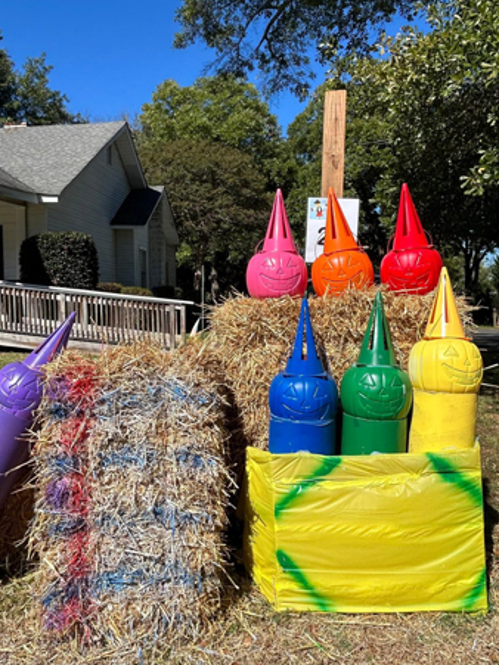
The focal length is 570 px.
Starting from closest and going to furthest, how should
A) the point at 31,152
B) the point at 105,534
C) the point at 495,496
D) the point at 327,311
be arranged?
the point at 105,534, the point at 327,311, the point at 495,496, the point at 31,152

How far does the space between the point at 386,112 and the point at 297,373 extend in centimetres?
614

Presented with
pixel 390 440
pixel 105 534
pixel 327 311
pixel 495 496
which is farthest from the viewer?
pixel 495 496

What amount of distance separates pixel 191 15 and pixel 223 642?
11.9 meters

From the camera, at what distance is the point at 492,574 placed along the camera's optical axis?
11.6ft

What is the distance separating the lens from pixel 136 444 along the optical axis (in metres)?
2.77

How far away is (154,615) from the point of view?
273 centimetres

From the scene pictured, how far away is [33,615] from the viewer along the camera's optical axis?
9.57 feet

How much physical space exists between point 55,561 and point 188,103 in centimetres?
3374

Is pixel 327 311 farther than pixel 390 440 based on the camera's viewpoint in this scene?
Yes

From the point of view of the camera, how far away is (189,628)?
9.13ft

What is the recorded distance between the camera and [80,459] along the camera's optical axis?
2751 millimetres

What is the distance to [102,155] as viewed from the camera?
1793 cm

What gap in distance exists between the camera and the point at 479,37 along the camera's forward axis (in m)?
5.37

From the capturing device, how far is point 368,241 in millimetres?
32314

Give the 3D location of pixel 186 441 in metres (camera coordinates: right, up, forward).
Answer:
(-0.31, -0.54, 2.80)

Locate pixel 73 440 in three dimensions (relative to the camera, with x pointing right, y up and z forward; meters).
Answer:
(-0.86, -0.53, 2.74)

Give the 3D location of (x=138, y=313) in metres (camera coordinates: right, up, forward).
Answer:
(-2.41, 0.41, 12.13)

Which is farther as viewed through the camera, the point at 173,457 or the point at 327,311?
the point at 327,311

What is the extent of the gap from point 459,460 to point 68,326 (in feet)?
7.49

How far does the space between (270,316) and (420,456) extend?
4.47 feet

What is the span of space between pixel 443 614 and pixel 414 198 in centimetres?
746

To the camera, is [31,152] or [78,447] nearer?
[78,447]
